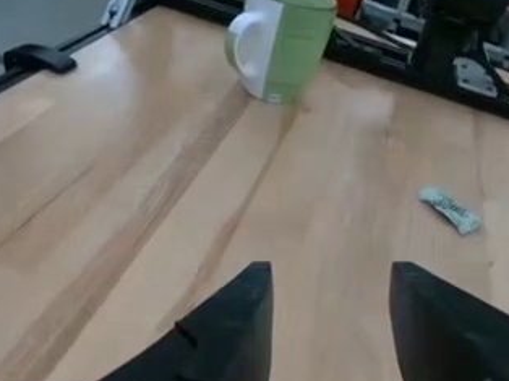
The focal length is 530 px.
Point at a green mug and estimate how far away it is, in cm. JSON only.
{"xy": [278, 36], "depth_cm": 47.2}
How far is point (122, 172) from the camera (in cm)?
38.6
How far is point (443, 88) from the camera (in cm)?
64.4
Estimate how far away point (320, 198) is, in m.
0.418
